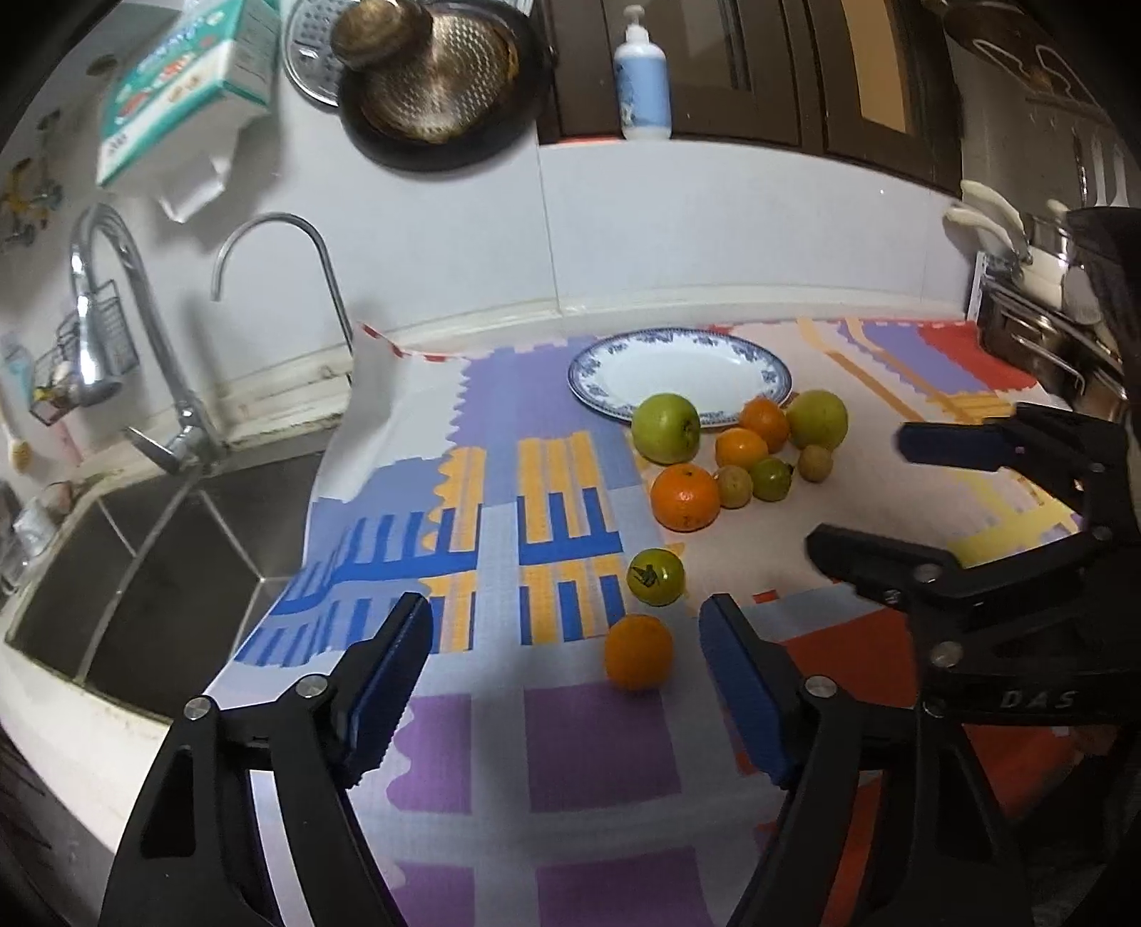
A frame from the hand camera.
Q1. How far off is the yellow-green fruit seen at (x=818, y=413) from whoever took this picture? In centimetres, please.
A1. 27.8

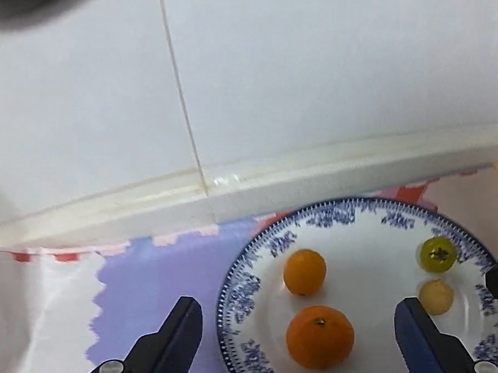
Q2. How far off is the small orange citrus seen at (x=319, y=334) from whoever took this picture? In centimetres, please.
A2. 19.0

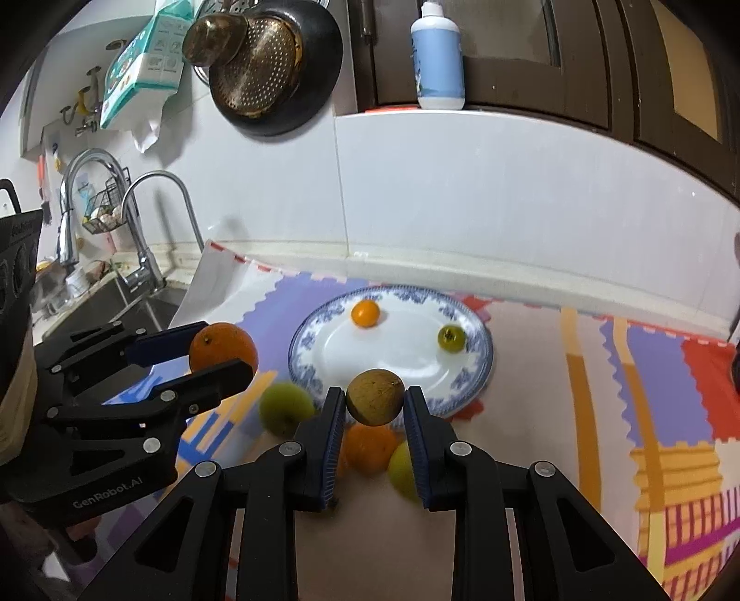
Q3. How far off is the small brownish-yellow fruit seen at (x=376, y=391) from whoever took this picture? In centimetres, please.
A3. 11.5

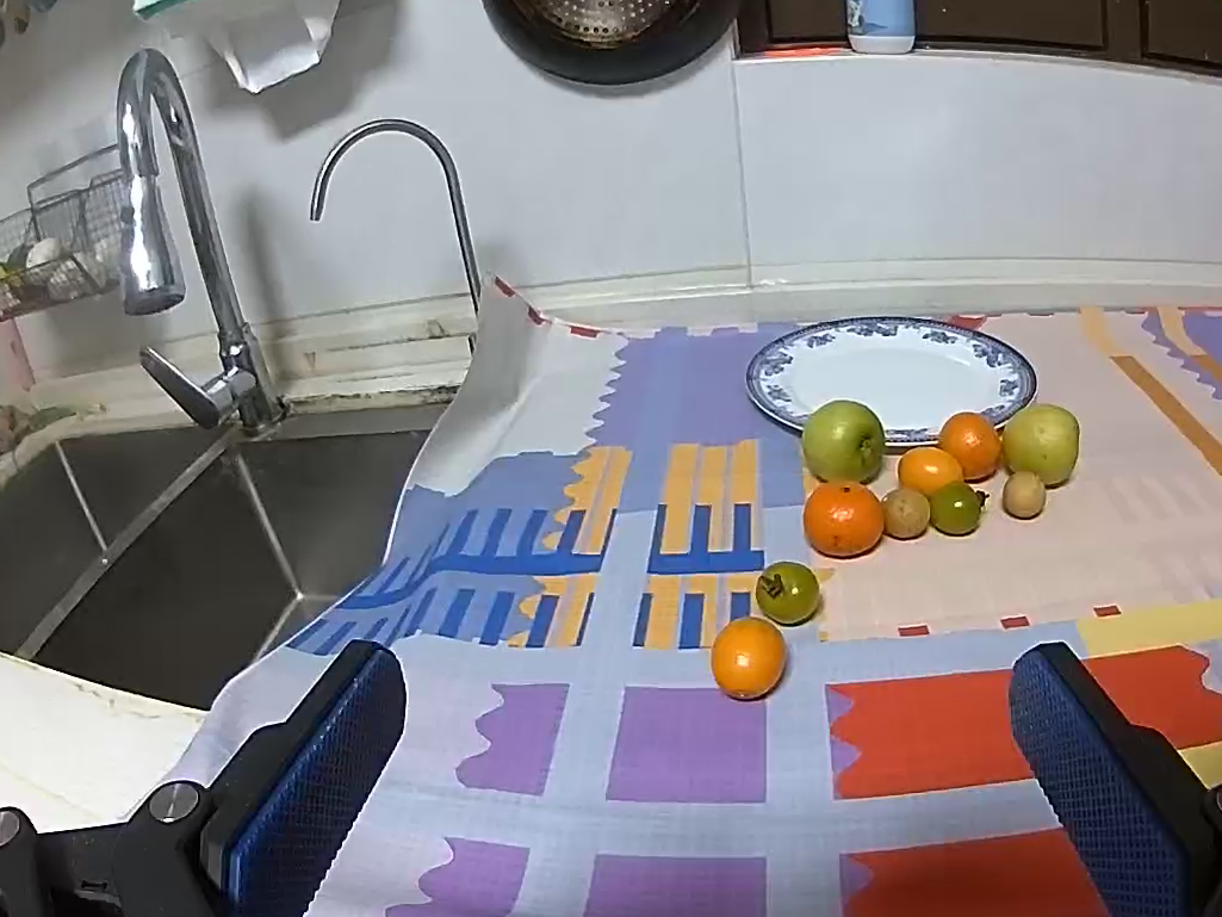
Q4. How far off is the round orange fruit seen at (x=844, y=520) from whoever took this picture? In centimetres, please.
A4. 36.5

